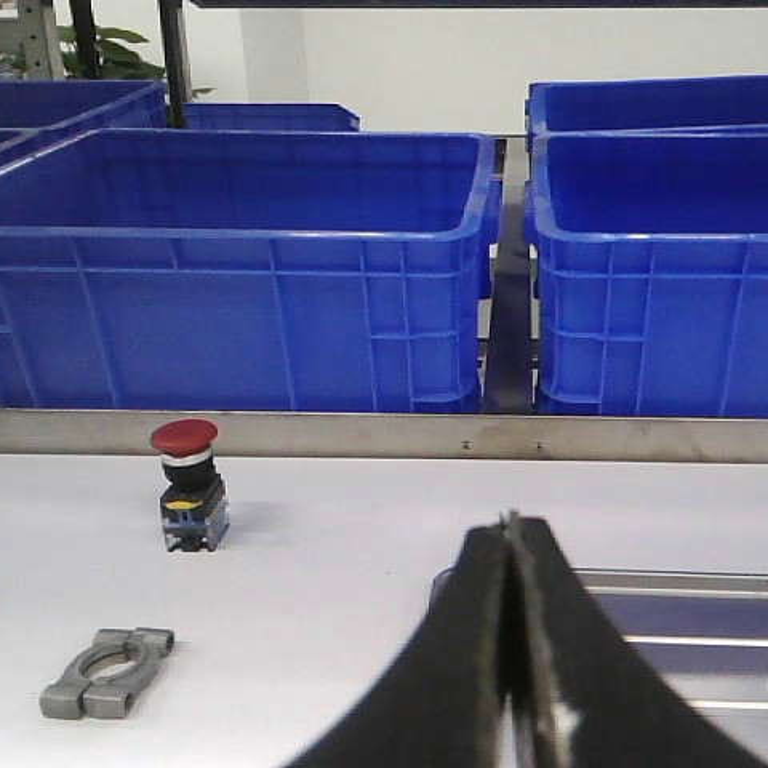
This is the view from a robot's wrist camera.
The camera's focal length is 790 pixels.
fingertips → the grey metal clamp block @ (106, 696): 326 mm.
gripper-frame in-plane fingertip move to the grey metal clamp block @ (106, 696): 181 mm to the left / 197 mm down.
